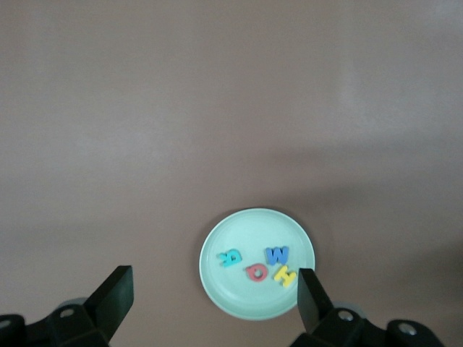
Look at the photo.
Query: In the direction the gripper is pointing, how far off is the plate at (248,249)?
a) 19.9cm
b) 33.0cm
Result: b
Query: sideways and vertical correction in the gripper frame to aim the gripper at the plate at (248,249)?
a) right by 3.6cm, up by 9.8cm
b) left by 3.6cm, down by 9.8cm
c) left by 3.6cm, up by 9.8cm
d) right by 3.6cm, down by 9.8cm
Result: d
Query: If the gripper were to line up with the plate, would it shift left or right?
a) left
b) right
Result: b
